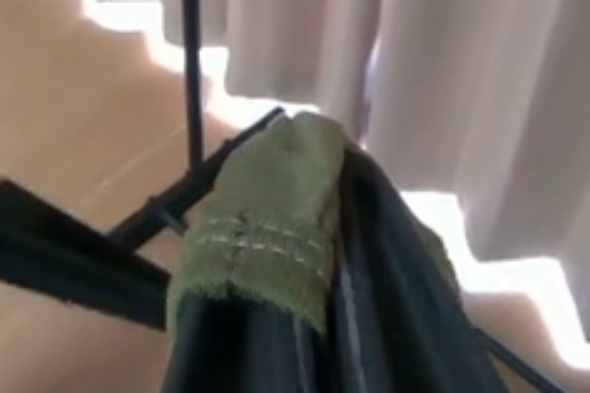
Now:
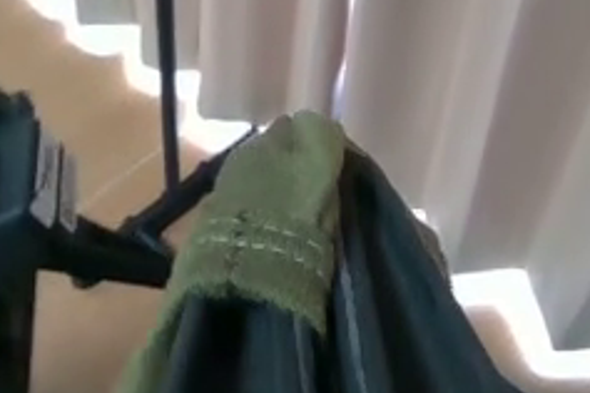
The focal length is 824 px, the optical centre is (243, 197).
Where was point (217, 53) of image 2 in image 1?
[245, 29]
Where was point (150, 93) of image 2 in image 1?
[173, 69]
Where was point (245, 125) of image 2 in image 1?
[270, 103]
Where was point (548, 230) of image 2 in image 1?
[585, 220]
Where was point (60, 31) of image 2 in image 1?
[79, 5]
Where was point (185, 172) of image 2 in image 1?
[209, 151]
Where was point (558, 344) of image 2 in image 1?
out of view
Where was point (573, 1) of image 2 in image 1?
out of view
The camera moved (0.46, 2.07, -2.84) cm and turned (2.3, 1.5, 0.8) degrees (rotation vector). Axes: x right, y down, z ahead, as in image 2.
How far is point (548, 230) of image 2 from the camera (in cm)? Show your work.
Same point in image 1: (585, 220)
Lens distortion: small
Without the rotation = (585, 220) rotated by (-2.3, -1.5, -0.8) degrees = (561, 248)
Parallax in y = 248 − 230 = 18 px
Pixels from centre = 248 − 197 = 51 px
Depth = (focal length × move down − pixels from centre × move ahead) ÷ parallax = (824 × 2.07 − 51 × (-2.84)) ÷ 18 = (1705.68 − (-144.84)) ÷ 18 = 1850.52 ÷ 18 = 102.8 cm
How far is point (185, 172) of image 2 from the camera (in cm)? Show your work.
Same point in image 1: (209, 151)
Lens distortion: small
Without the rotation = (209, 151) rotated by (-2.3, -1.5, -0.8) degrees = (187, 185)
Parallax in y = 185 − 172 = 13 px
Pixels from centre = 185 − 197 = -12 px
Depth = (focal length × move down − pixels from centre × move ahead) ÷ parallax = (824 × 2.07 − (-12) × (-2.84)) ÷ 13 = (1705.68 − 34.08) ÷ 13 = 1671.6 ÷ 13 = 128.6 cm
